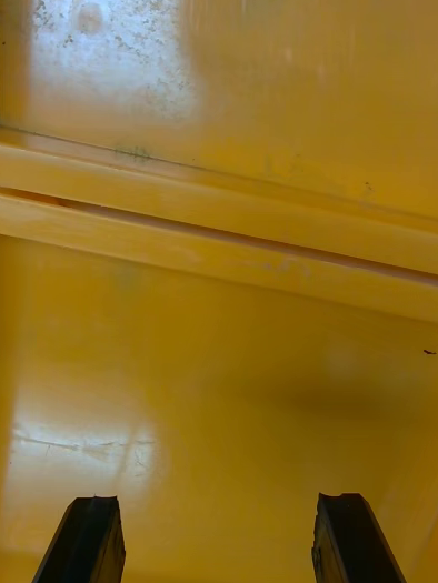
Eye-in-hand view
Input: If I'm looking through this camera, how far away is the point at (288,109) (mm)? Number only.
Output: 209
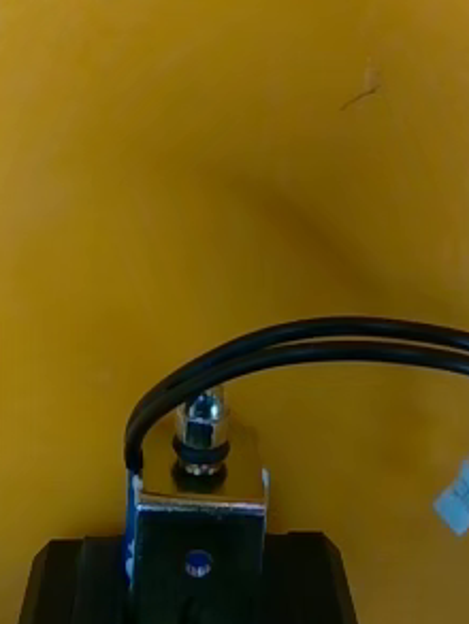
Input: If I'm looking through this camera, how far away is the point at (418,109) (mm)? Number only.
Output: 88
